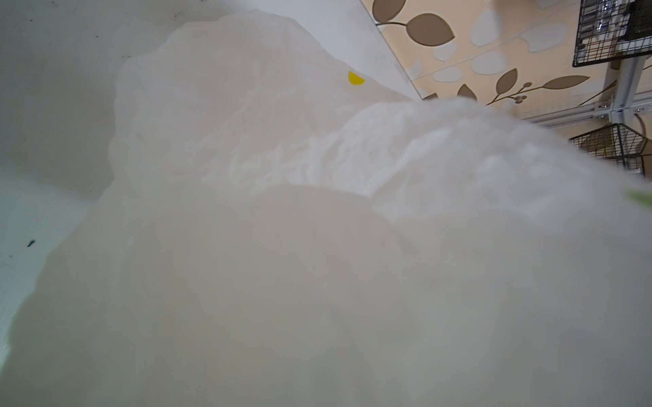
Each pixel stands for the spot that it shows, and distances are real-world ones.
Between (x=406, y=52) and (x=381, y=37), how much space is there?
0.330 ft

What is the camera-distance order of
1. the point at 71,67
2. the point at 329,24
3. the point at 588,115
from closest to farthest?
the point at 71,67 < the point at 329,24 < the point at 588,115

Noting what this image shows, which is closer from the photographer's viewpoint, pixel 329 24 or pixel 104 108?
pixel 104 108

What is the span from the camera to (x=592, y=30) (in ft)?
1.49

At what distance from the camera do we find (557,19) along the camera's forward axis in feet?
1.55

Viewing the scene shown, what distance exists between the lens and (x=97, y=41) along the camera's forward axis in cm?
20.2

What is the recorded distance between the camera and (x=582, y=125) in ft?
2.10

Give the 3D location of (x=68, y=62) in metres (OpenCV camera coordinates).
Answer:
(-0.214, -0.109, 0.189)

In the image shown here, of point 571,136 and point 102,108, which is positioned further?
point 571,136

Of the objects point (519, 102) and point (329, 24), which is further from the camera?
point (519, 102)

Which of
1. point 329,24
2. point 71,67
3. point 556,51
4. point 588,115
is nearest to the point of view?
point 71,67

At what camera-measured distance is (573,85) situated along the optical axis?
1.949 ft

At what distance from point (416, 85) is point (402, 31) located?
172 millimetres

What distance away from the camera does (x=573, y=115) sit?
64.8 cm

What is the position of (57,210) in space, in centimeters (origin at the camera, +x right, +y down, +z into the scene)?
(-21.2, 0.5, 18.0)

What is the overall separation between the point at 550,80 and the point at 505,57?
151 mm

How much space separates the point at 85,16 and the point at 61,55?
40 mm

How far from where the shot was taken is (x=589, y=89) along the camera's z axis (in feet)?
1.94

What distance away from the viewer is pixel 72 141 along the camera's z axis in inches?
7.44

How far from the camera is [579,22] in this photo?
0.46 meters

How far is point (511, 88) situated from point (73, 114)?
89.0 cm

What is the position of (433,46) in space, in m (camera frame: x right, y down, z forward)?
(0.273, -0.371, 0.576)

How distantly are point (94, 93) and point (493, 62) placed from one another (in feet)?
2.56
